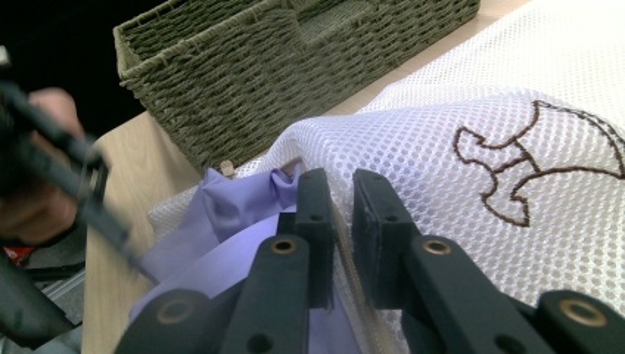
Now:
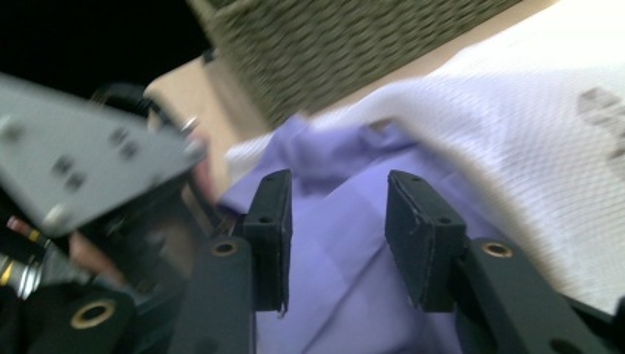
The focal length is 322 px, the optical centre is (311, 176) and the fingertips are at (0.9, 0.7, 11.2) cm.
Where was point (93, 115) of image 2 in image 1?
out of view
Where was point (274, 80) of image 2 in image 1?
[200, 131]
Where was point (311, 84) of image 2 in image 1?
[241, 132]
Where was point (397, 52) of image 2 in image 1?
[328, 92]
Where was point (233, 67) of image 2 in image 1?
[157, 121]
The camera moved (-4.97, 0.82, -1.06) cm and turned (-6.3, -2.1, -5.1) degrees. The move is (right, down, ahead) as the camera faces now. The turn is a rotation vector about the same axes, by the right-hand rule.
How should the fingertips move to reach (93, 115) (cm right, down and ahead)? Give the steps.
Match in image 1: out of view, so can't triangulate
Depth by eye ≈ 12.0 cm
Right of the camera = (x − centre x) × depth / focal length = (93 − 311) × 12.0 / 322 = -8.1 cm
Down from the camera = (y − centre y) × depth / focal length = (115 − 176) × 12.0 / 322 = -2.3 cm
Offset = (right, down, depth) − fingertips = (-8.1, -2.3, 12.0) − (0.9, 0.7, 11.2) = (-9.0, -3.0, 0.8) cm
Between the fingers? no
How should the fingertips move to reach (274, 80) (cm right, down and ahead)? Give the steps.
Match in image 1: (200, 131)
Lens distortion: small
Corrected for the turn = (200, 131) rotated by (6.3, 2.1, 5.1) degrees = (217, 86)
Parallax in x = 217 − 274 = -57 px
Pixels from centre = 217 − 311 = -94 px
Depth = (focal length × move right − pixels from centre × move ahead) / parallax = (322 × (-4.97) − (-94) × (-1.06)) / (-57) = (-1600.34 − 99.64) / (-57) = -1699.98 / (-57) = 29.8 cm
Right of the camera = (x − centre x) × depth / focal length = (274 − 311) × 29.8 / 322 = -3.4 cm
Down from the camera = (y − centre y) × depth / focal length = (80 − 176) × 29.8 / 322 = -8.9 cm
Offset = (right, down, depth) − fingertips = (-3.4, -8.9, 29.8) − (0.9, 0.7, 11.2) = (-4.3, -9.6, 18.6) cm
Between the fingers? no
